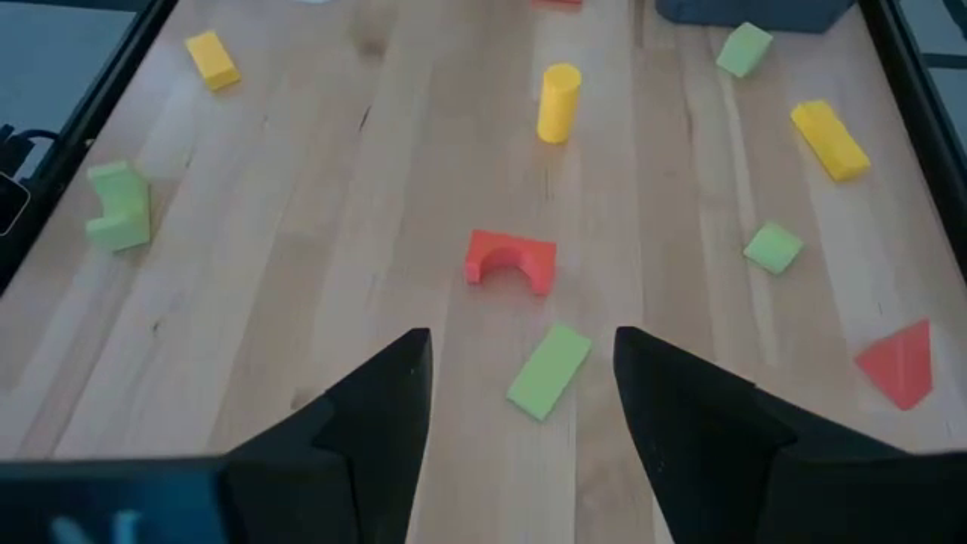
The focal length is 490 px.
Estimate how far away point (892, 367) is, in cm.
32.2
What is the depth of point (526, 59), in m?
0.47
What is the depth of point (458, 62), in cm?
47.0
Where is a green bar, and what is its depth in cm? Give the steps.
Pixel: (547, 370)
Edges: (523, 410), (575, 329)
Size in pixels = sqrt((575 - 523)^2 + (410 - 329)^2) = 96 px
Actual size: about 6.4 cm
Depth = focal length * actual size / size in pixels = 490 * 6.4 / 96 = 32.7 cm
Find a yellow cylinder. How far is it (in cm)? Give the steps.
Pixel: (559, 103)
Edges: (554, 144), (563, 62)
Size in pixels = sqrt((563 - 554)^2 + (144 - 62)^2) = 82 px
Actual size: about 6.7 cm
Depth = focal length * actual size / size in pixels = 490 * 6.7 / 82 = 40.0 cm
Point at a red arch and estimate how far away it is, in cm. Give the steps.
Pixel: (508, 259)
Edges: (468, 255), (554, 270)
Size in pixels = sqrt((554 - 468)^2 + (270 - 255)^2) = 87 px
Actual size: about 6.2 cm
Depth = focal length * actual size / size in pixels = 490 * 6.2 / 87 = 34.9 cm
